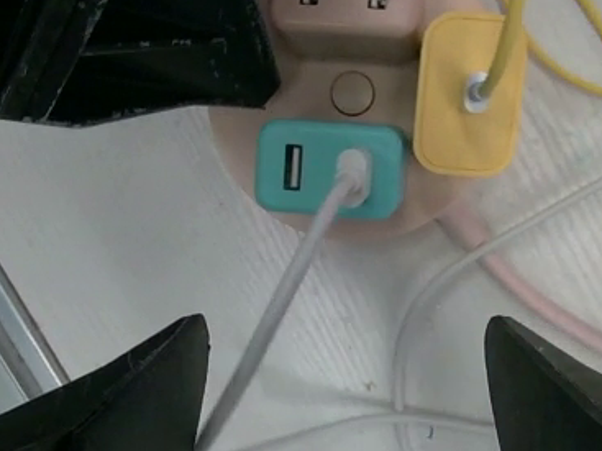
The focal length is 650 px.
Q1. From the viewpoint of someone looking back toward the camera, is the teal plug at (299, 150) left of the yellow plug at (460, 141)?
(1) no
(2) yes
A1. (1) no

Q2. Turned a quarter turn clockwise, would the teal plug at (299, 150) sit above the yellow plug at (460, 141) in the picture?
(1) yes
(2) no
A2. (1) yes

